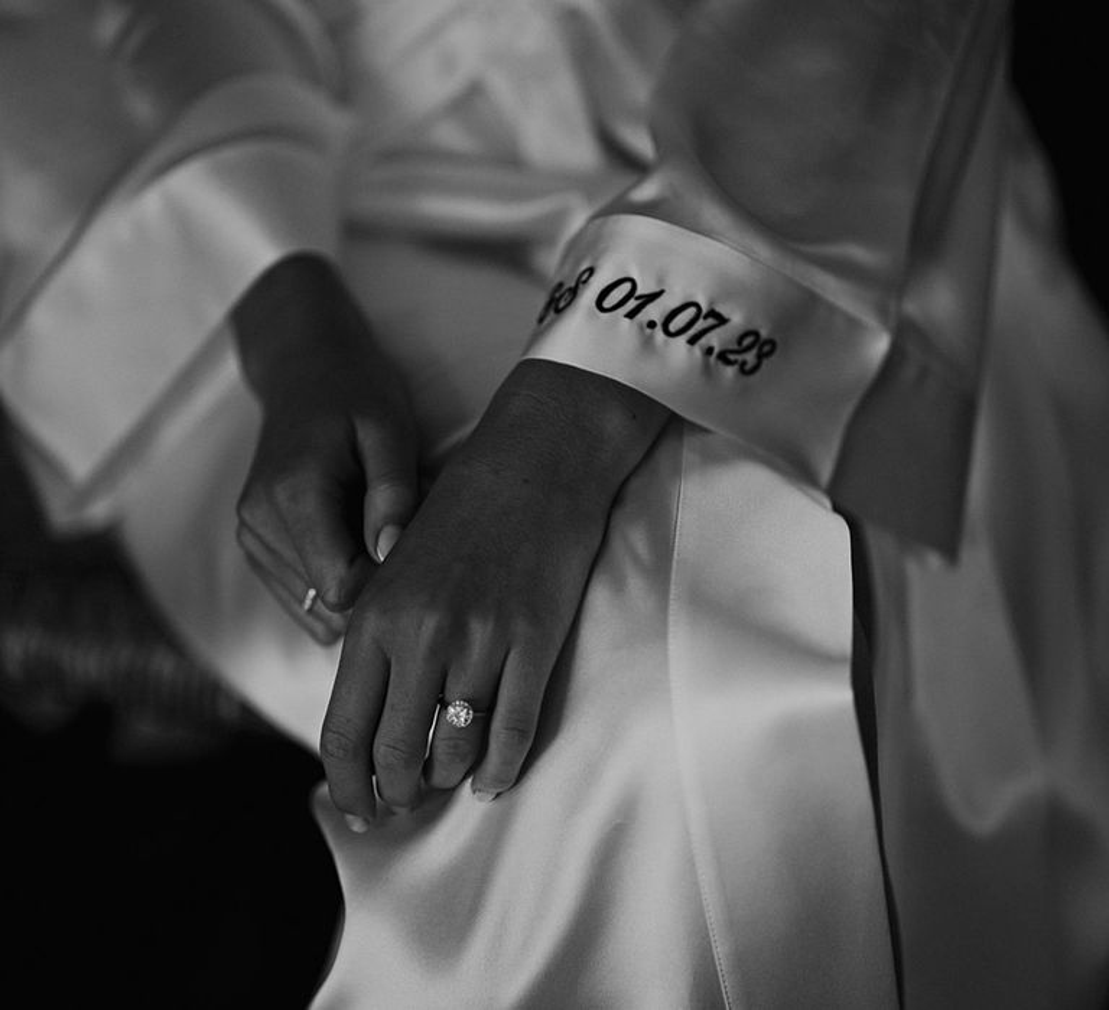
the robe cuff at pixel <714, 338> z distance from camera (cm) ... 66.9
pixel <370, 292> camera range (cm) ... 80.6
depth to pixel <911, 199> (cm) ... 72.0
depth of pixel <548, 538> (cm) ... 62.2
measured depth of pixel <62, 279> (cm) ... 80.6
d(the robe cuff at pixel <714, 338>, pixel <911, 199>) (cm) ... 11.0
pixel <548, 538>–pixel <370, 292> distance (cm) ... 22.3
